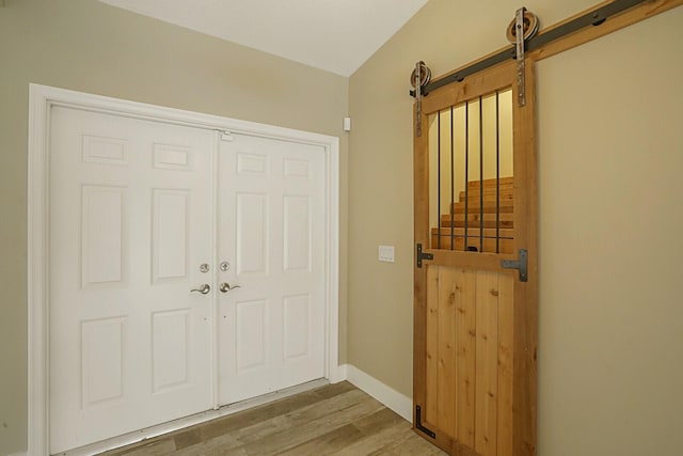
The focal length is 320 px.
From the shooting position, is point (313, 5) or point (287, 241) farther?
point (287, 241)

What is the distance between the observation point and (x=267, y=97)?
8.19 ft

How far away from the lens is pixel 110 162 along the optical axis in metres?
2.00

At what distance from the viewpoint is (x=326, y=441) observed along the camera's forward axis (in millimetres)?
2049

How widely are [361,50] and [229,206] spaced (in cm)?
166

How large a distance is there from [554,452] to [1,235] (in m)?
3.05

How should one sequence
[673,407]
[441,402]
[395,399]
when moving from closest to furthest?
[673,407], [441,402], [395,399]

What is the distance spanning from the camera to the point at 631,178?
4.30 feet

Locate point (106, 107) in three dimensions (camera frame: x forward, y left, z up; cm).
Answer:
(193, 144, 74)

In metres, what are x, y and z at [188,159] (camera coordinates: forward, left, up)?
(2.24, 1.09, 0.49)

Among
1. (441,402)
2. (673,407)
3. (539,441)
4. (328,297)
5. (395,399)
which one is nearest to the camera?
(673,407)

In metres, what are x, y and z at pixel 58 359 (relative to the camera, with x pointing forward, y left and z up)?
(1.86, 1.67, -0.77)

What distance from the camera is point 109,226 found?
1993 mm

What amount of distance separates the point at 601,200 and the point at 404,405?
181 cm

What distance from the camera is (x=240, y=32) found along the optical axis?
2.28 m

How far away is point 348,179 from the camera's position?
9.56 ft

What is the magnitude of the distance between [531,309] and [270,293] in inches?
72.6

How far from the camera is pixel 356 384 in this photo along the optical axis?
2760mm

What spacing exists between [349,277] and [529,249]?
5.33 ft

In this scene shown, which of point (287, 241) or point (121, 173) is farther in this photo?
point (287, 241)

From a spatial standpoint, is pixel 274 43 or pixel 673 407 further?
pixel 274 43

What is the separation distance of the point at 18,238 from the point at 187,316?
40.2 inches

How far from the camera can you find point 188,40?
7.15 ft
